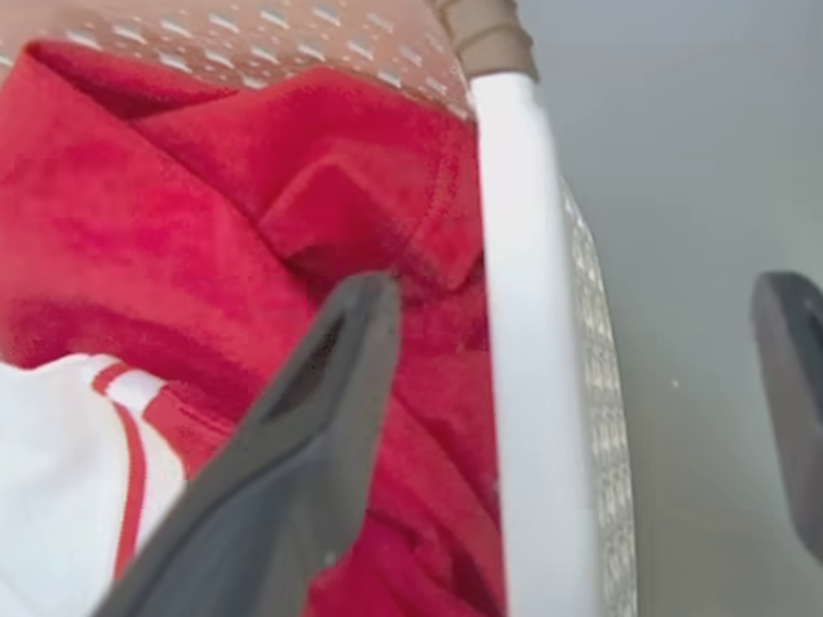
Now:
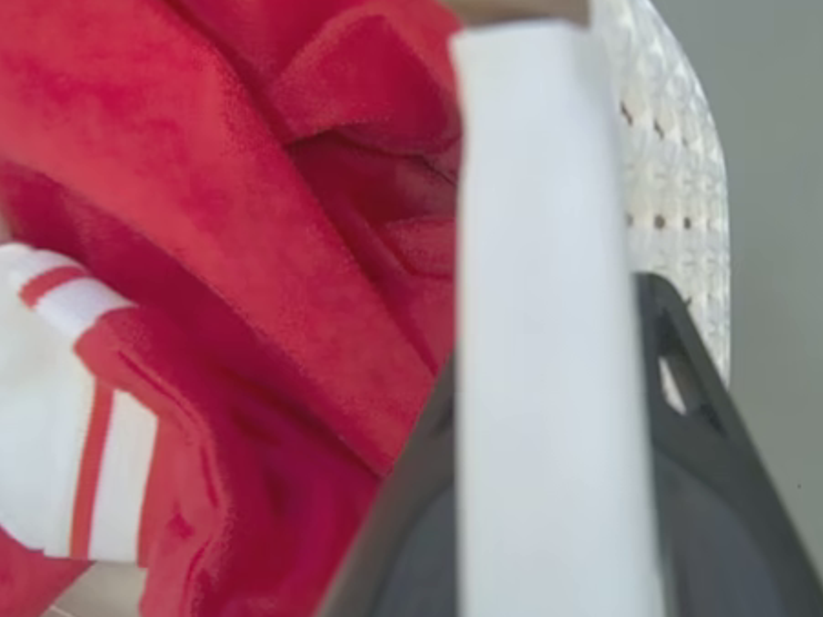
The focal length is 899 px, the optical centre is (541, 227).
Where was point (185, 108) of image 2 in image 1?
moved
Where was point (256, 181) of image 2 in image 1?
moved
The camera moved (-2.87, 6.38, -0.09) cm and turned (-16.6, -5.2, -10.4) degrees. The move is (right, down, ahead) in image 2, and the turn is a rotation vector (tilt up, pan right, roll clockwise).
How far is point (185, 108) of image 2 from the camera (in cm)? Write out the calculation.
Same point in image 1: it moved, so can't triangulate
Depth ≈ 13.9 cm
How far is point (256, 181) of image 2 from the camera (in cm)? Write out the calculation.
Same point in image 1: it moved, so can't triangulate
Depth ≈ 13.8 cm
